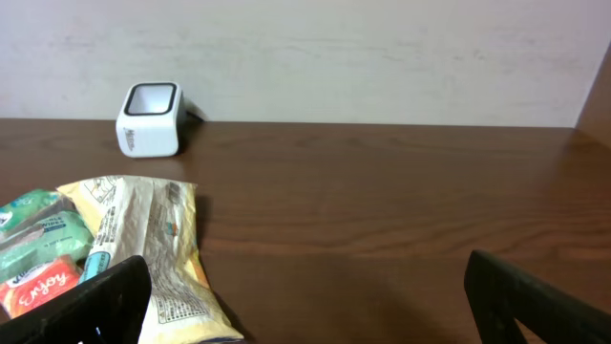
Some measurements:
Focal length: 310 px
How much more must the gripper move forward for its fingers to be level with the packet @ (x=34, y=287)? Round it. 10 centimetres
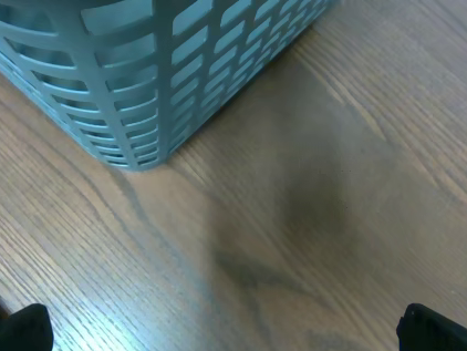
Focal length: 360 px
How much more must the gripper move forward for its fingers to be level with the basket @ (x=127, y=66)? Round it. 10 centimetres
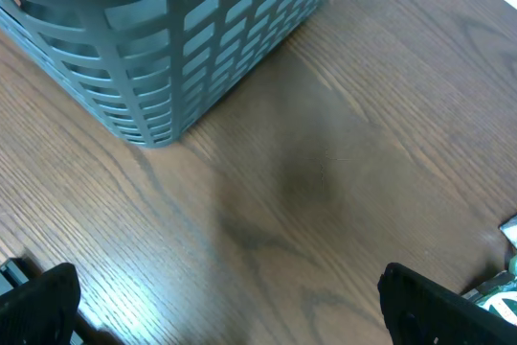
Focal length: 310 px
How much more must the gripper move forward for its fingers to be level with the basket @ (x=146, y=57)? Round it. 10 centimetres
